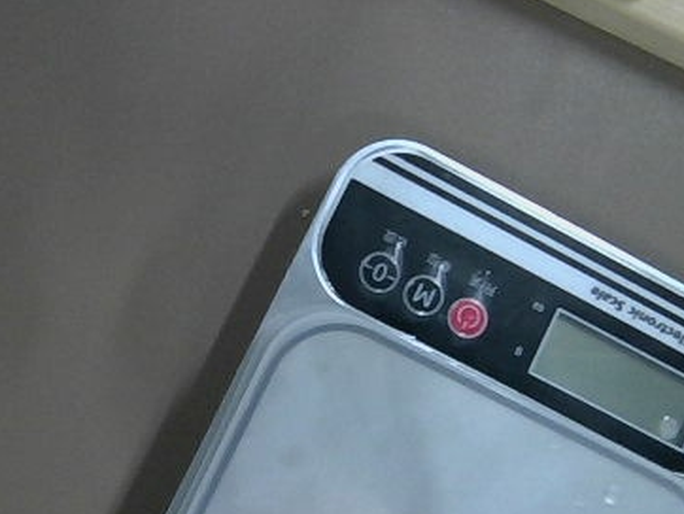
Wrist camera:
camera to the spot at 320,433 distance pls
Round it. Reply in plain English.
Answer:
23cm.
How far apart are the spot at 365,133 and the spot at 620,240 in real space, point to point? Round it. Reply in plain English.
Answer:
9cm
Find the depth of the spot at 620,240. Round it. Reply in plain English.
Answer:
Somewhere near 29cm.
Let me know the depth of the spot at 157,331. Round it. Reply in plain English.
Answer:
26cm or so.
Report the point-to-point distance between the spot at 87,188 and the spot at 157,331. Round it. Reply in plain English.
Answer:
Straight line: 5cm.
What's the range from the camera to the spot at 87,188? Round it. Reply in plain English.
Answer:
The camera is 26cm from the spot at 87,188.
